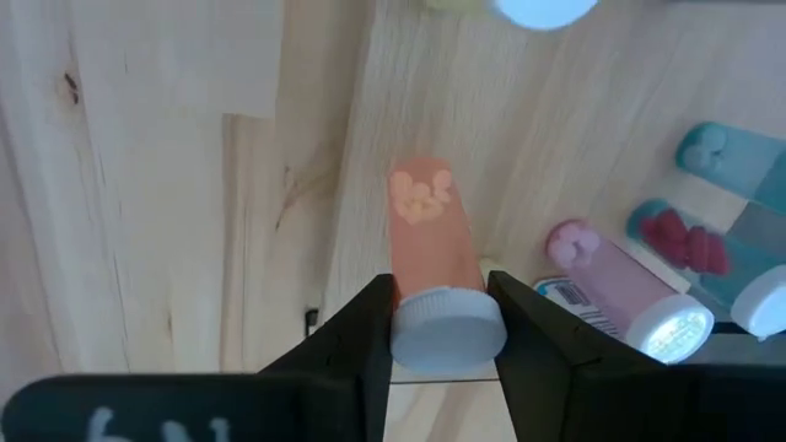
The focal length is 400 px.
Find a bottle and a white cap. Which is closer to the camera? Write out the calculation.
Bottle: pixel (661, 319), depth ~ 12.7 cm
White cap: pixel (448, 337), depth ~ 8.6 cm
Depths: 8.6 < 12.7
Closer: white cap
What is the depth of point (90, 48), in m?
0.143
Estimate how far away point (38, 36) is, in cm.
13.9
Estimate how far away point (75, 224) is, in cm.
17.4
